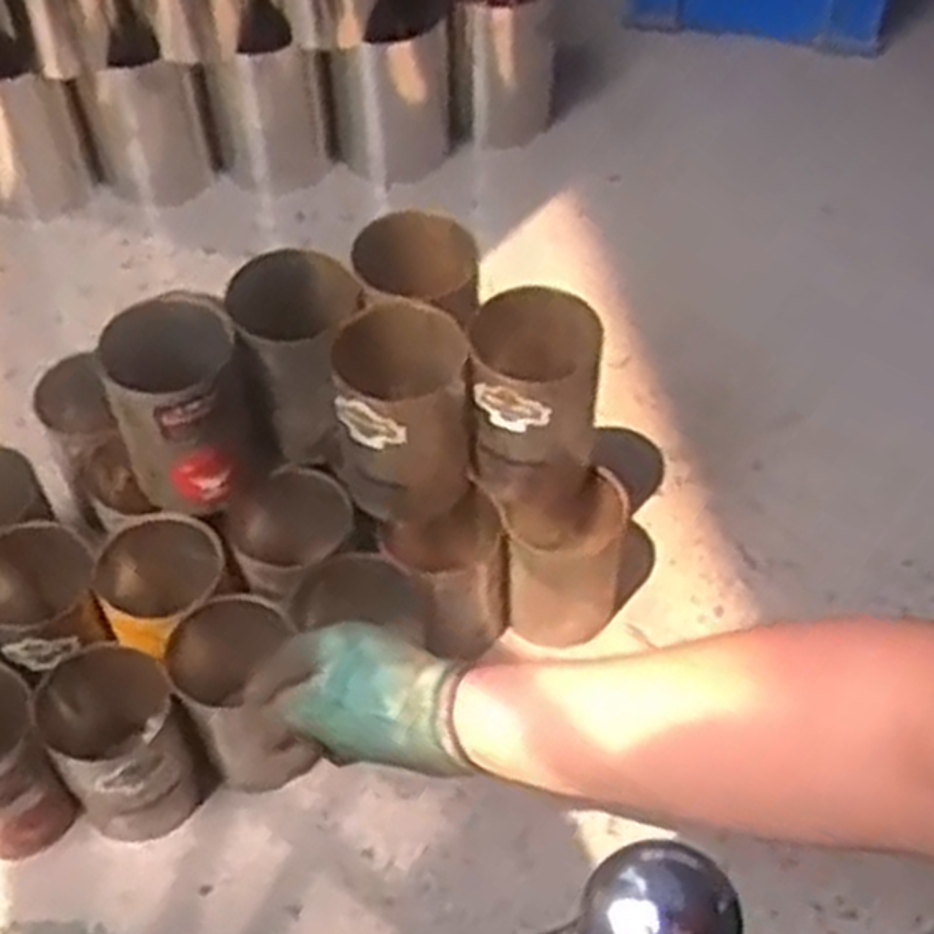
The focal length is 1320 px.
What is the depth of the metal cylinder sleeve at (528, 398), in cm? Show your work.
Edge pixels: (535, 284), (535, 541)
Real size: about 18.4 cm
Size in the image = 541 - 284 = 257 px
Depth = focal length * real size / size in the image = 1320 * 18.4 / 257 = 94.5 cm
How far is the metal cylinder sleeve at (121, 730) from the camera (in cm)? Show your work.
Edge pixels: (78, 651), (168, 834)
Real size: about 14.6 cm
Size in the image = sqrt((168 - 78)^2 + (834 - 651)^2) = 204 px
Depth = focal length * real size / size in the image = 1320 * 14.6 / 204 = 94.5 cm
